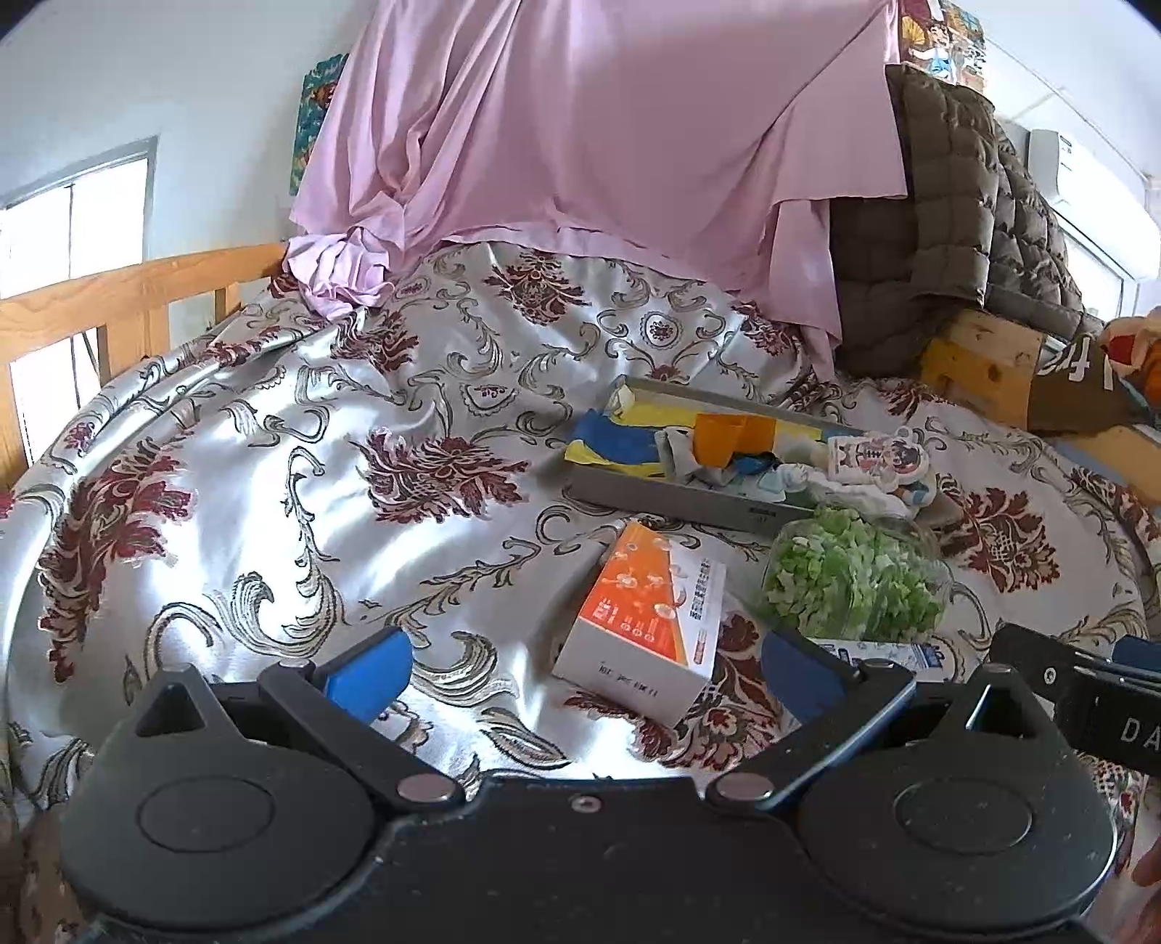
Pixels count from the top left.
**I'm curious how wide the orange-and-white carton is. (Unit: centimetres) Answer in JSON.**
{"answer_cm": 7.6}

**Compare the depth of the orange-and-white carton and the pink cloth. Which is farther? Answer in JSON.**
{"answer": "pink cloth"}

